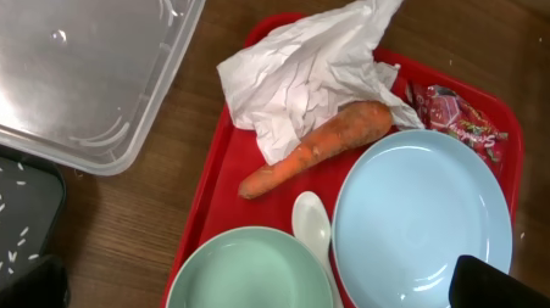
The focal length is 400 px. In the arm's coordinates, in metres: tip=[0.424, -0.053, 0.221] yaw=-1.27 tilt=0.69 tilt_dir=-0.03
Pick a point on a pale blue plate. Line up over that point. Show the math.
Pale blue plate: pixel (421, 207)
Going straight down, the gripper lands at: (187, 231)
Error right in the picture ≈ 0.215 m
Error up in the picture ≈ 0.020 m
Picture right, in the arm's axes = (cos(yaw), sin(yaw)) = (cos(-1.27), sin(-1.27)) = (0.296, -0.955)
Picture up, in the arm's axes = (-sin(yaw), cos(yaw)) = (0.955, 0.296)
Move = error right × picture right + error up × picture up = 0.215 × (0.296, -0.955) + 0.020 × (0.955, 0.296) = (0.083, -0.199) m
New position = tip + move = (0.424, -0.053) + (0.083, -0.199) = (0.507, -0.252) m
Length of the move = √(0.083² + (-0.199)²) = 0.216 m
Lined up already (within 0.02 m)? 0.216 ≥ 0.02, so no
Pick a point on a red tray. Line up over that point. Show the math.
Red tray: pixel (222, 213)
Going straight down, the gripper lands at: (187, 231)
Error right in the picture ≈ 0.028 m
Error up in the picture ≈ 0.014 m
Picture right, in the arm's axes = (cos(yaw), sin(yaw)) = (cos(-1.27), sin(-1.27)) = (0.296, -0.955)
Picture up, in the arm's axes = (-sin(yaw), cos(yaw)) = (0.955, 0.296)
Move = error right × picture right + error up × picture up = 0.028 × (0.296, -0.955) + 0.014 × (0.955, 0.296) = (0.022, -0.023) m
New position = tip + move = (0.424, -0.053) + (0.022, -0.023) = (0.446, -0.076) m
Length of the move = √(0.022² + (-0.023)²) = 0.032 m
Lined up already (within 0.02 m)? 0.032 ≥ 0.02, so no
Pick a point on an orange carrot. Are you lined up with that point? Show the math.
Orange carrot: pixel (361, 123)
Going straight down, the gripper lands at: (187, 231)
Error right in the picture ≈ 0.136 m
Error up in the picture ≈ 0.088 m
Picture right, in the arm's axes = (cos(yaw), sin(yaw)) = (cos(-1.27), sin(-1.27)) = (0.296, -0.955)
Picture up, in the arm's axes = (-sin(yaw), cos(yaw)) = (0.955, 0.296)
Move = error right × picture right + error up × picture up = 0.136 × (0.296, -0.955) + 0.088 × (0.955, 0.296) = (0.124, -0.104) m
New position = tip + move = (0.424, -0.053) + (0.124, -0.104) = (0.548, -0.157) m
Length of the move = √(0.124² + (-0.104)²) = 0.162 m
Lined up (within 0.02 m)? 0.162 ≥ 0.02, so no
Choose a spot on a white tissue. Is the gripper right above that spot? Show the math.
White tissue: pixel (306, 71)
Going straight down, the gripper lands at: (187, 231)
Error right in the picture ≈ 0.091 m
Error up in the picture ≈ 0.132 m
Picture right, in the arm's axes = (cos(yaw), sin(yaw)) = (cos(-1.27), sin(-1.27)) = (0.296, -0.955)
Picture up, in the arm's axes = (-sin(yaw), cos(yaw)) = (0.955, 0.296)
Move = error right × picture right + error up × picture up = 0.091 × (0.296, -0.955) + 0.132 × (0.955, 0.296) = (0.153, -0.048) m
New position = tip + move = (0.424, -0.053) + (0.153, -0.048) = (0.577, -0.101) m
Length of the move = √(0.153² + (-0.048)²) = 0.160 m
Lined up (within 0.02 m)? 0.160 ≥ 0.02, so no
